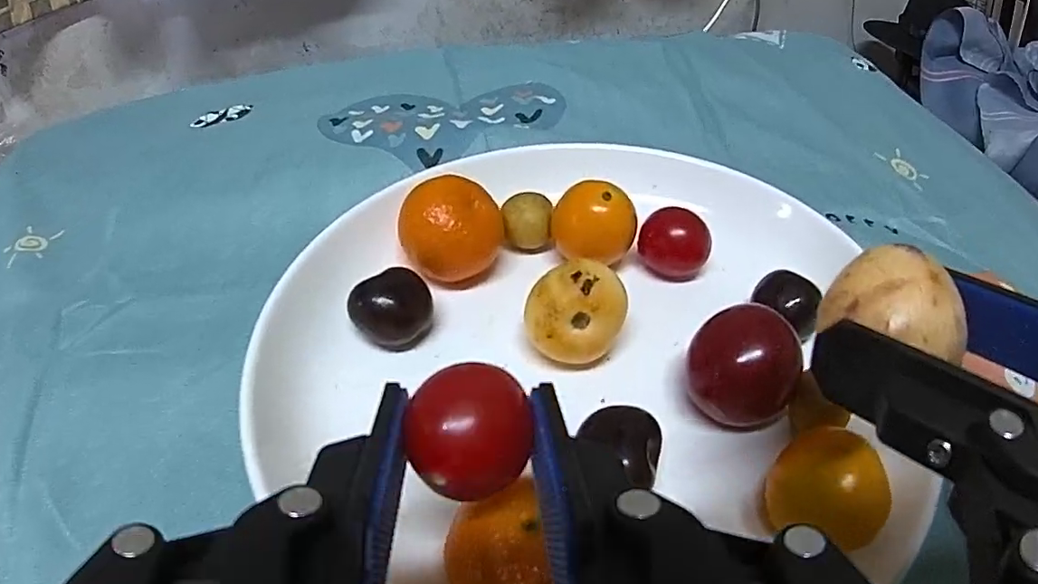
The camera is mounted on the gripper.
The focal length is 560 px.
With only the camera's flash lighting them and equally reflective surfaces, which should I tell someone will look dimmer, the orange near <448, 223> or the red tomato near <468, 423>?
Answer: the orange
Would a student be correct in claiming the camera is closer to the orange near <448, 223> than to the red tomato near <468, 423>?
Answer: no
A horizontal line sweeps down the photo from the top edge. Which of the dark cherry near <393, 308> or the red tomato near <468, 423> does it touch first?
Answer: the dark cherry
